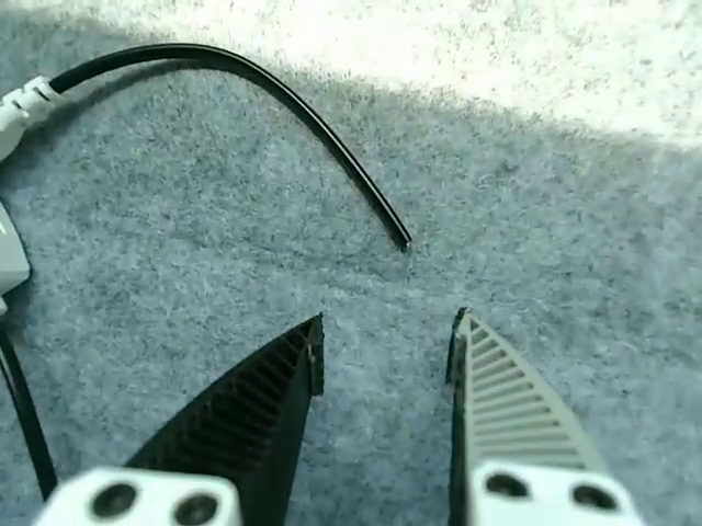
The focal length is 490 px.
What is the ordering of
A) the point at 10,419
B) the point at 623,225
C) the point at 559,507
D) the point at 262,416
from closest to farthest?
the point at 559,507, the point at 262,416, the point at 623,225, the point at 10,419

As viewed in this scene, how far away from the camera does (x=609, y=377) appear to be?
0.136m

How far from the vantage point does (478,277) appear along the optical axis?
0.454 ft

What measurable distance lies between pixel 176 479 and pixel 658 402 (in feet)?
0.409

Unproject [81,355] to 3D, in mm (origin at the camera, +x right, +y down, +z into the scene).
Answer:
(-84, 29, 155)

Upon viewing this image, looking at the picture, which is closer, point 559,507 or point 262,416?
point 559,507

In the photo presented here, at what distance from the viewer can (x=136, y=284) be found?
152 mm

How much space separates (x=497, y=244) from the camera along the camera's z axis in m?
0.137

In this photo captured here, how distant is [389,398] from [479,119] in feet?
0.270

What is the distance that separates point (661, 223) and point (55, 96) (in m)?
0.171

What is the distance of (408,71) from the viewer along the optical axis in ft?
0.453

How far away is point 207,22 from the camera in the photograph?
0.474 ft

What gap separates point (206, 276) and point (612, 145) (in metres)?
0.119

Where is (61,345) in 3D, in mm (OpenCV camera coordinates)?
(-91, 26, 156)

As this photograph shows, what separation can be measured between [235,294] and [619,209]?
110 millimetres

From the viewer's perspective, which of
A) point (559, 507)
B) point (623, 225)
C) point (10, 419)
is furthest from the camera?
point (10, 419)

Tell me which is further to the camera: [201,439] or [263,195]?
[263,195]

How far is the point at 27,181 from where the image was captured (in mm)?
155

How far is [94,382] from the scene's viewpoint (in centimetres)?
15.5

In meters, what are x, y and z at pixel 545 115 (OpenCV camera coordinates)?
(0.052, -0.040, 0.134)

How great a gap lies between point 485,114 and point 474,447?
0.296ft

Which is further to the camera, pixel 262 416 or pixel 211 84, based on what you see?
pixel 211 84

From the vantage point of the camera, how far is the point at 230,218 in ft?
0.481
